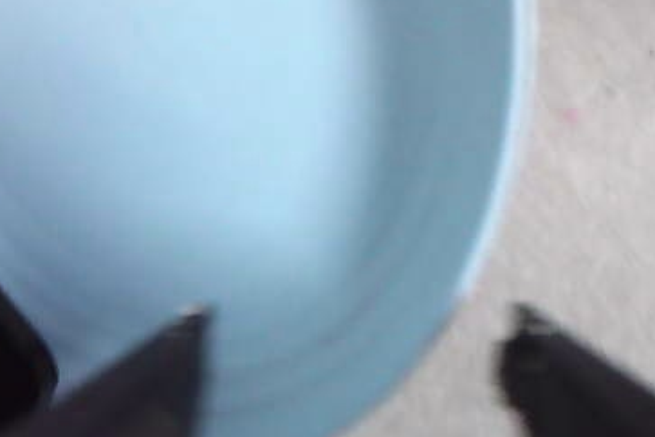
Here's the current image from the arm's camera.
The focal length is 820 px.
Does the blue plate at x=148, y=42 sit on the left-hand side of the gripper in this picture?
Yep

How much farther forward along the approach axis is the blue plate at x=148, y=42 than the fingertips, in inches? Roughly is fine.
Close to 4 inches.

In the gripper's camera frame: up or down to point at the blue plate at x=148, y=42?
Shift up.

